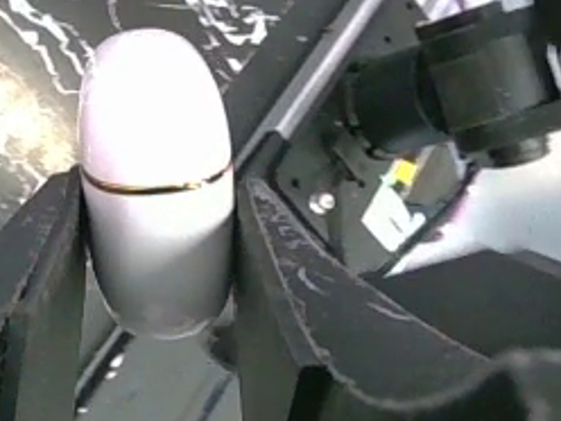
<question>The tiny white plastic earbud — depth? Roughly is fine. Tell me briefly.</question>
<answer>The tiny white plastic earbud is at a depth of 13cm.</answer>
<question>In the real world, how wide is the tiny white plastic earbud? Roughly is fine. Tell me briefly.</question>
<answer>The width of the tiny white plastic earbud is 2cm.</answer>
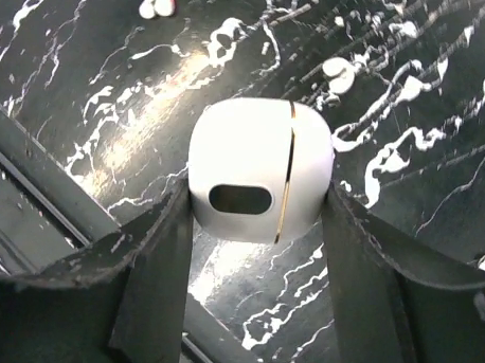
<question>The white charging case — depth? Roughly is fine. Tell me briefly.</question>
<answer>The white charging case is at a depth of 12cm.</answer>
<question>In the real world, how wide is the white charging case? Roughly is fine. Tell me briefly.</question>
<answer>The width of the white charging case is 4cm.</answer>
